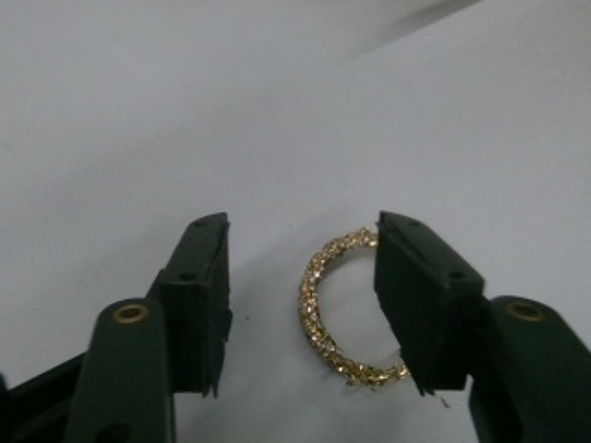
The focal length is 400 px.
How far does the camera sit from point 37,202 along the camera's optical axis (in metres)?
0.131

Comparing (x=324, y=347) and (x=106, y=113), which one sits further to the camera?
(x=106, y=113)

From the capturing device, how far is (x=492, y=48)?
0.188m

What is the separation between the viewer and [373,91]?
0.555 ft

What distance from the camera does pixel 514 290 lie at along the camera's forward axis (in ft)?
0.439

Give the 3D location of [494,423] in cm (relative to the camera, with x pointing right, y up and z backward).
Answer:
(3.1, -3.2, -6.5)

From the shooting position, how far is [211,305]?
73mm

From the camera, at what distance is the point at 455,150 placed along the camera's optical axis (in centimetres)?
15.9

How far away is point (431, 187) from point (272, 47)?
91 millimetres

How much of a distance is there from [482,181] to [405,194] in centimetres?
3.0

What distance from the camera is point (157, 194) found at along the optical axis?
137 millimetres

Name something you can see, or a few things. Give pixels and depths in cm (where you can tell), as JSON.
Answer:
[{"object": "gold ring", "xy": [329, 309]}, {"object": "white table", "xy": [56, 139], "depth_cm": 14.3}]

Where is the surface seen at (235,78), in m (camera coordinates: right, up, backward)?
(-0.025, 0.060, -0.166)

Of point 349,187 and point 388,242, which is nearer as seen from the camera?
point 388,242

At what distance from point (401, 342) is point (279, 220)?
0.064 metres

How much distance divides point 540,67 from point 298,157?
0.121 meters

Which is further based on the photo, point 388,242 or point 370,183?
point 370,183

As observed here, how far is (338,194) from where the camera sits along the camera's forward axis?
144 millimetres
